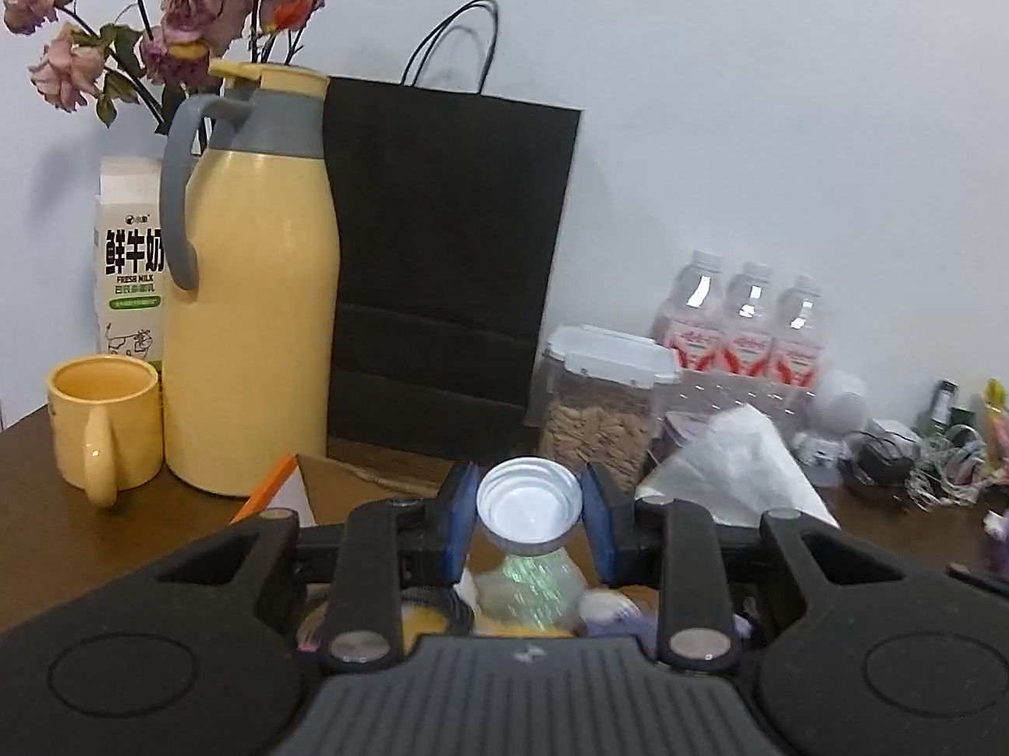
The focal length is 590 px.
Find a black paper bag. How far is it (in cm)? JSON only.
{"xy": [447, 186], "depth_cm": 48.6}
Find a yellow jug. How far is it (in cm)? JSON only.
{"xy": [252, 249], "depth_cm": 35.3}
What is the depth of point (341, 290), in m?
0.51
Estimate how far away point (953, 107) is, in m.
0.57
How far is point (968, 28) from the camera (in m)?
0.53
